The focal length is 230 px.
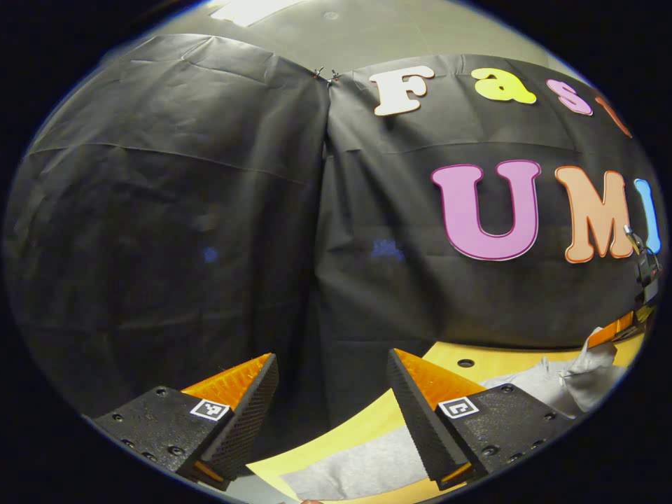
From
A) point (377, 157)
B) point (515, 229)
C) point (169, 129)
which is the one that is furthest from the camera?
point (377, 157)

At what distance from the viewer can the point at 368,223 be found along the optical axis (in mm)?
711

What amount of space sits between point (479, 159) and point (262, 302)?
75.1 cm

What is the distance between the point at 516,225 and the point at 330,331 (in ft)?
2.309

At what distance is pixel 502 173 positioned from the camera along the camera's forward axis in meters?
0.456

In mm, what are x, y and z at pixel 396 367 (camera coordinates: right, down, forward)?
(38, 80, 118)

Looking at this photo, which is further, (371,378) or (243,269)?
(371,378)

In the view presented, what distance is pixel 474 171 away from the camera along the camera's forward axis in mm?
526

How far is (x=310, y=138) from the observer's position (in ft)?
2.221

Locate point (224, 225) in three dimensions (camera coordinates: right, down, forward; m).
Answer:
(-0.232, -0.063, 0.422)

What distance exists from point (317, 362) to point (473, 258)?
0.650 meters

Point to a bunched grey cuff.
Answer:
(591, 364)

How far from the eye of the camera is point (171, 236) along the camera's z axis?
0.324m

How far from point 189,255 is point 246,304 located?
174mm

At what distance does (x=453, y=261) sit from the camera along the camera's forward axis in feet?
1.968

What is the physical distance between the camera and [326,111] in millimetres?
769

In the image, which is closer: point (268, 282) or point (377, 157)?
point (268, 282)

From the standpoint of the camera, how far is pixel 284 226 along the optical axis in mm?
581
